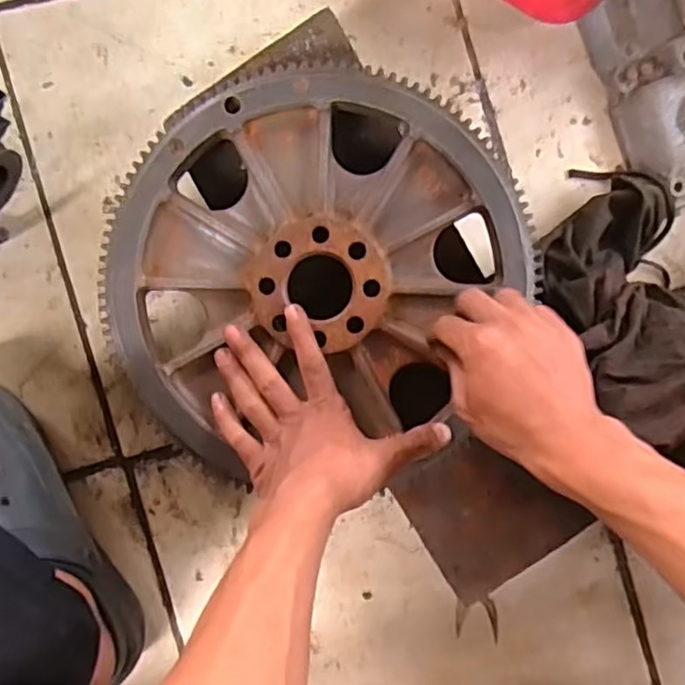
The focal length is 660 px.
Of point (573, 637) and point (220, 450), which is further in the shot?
point (573, 637)

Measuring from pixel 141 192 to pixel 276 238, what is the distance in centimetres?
10.4

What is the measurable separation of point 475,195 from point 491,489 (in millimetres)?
234

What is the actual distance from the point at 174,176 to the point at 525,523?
0.385 m

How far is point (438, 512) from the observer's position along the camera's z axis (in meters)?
0.535

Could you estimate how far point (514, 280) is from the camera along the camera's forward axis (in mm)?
479

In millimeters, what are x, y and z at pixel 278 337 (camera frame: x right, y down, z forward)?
(-47, -4, 487)

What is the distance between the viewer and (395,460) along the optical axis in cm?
43.7

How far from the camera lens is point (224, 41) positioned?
1.929 ft

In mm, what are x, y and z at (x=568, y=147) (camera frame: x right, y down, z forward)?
(214, -185, 624)

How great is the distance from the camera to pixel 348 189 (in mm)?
487

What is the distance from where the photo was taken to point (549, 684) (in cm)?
60.6

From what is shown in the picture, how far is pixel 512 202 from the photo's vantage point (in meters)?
0.479

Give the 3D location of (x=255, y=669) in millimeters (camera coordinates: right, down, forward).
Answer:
(-37, 139, 281)

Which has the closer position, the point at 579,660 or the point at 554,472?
the point at 554,472

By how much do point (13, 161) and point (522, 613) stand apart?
1.907 ft

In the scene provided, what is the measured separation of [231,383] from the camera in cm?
48.3

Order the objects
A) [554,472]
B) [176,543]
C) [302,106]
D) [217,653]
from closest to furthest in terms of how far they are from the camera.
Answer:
[217,653] → [554,472] → [302,106] → [176,543]

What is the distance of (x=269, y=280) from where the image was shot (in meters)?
0.485

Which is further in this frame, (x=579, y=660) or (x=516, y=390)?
(x=579, y=660)

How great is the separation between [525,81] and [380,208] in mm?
243

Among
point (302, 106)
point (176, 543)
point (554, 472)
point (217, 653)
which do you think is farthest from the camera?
point (176, 543)

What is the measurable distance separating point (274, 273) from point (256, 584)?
235 mm
